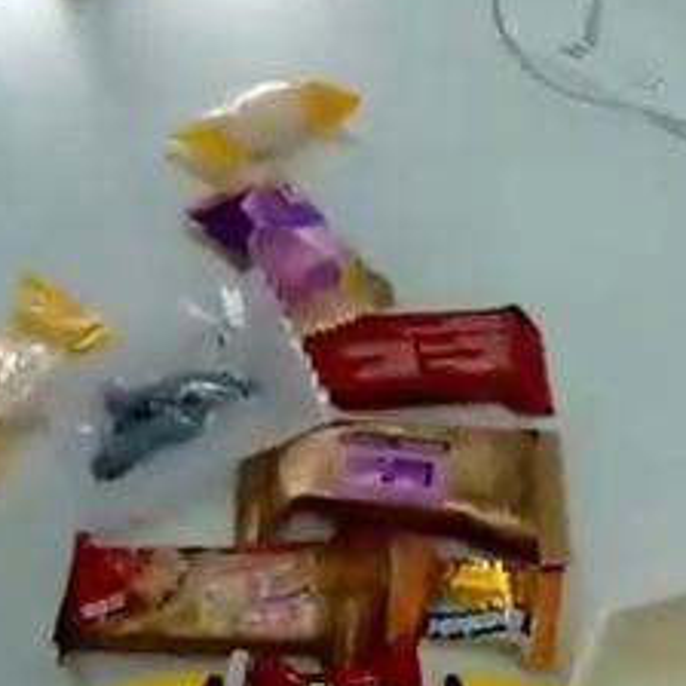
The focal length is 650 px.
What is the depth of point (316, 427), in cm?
16.9
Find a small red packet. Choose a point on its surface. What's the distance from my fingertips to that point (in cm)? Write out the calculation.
Where the fingertips would meet: pixel (390, 640), depth ≈ 12.8 cm
Small red packet: pixel (390, 359), depth ≈ 18.2 cm
Ahead = object depth − fingertip depth = 18.2 − 12.8 = 5.4 cm
Right of the fingertips ≈ 0.4 cm
Down from the fingertips ≈ -6.0 cm
Distance = √(ahead² + right² + down²) = √(5.4² + 0.4² + (-6.0)²) = 8.1 cm
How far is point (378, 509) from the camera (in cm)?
15.4
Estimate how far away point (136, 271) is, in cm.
22.8
